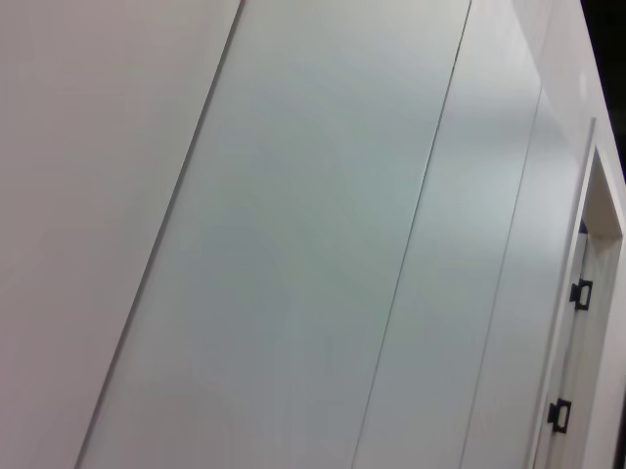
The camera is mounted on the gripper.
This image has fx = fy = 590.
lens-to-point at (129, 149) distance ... 40.9cm
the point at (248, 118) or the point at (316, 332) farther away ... the point at (316, 332)
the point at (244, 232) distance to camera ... 50.1cm
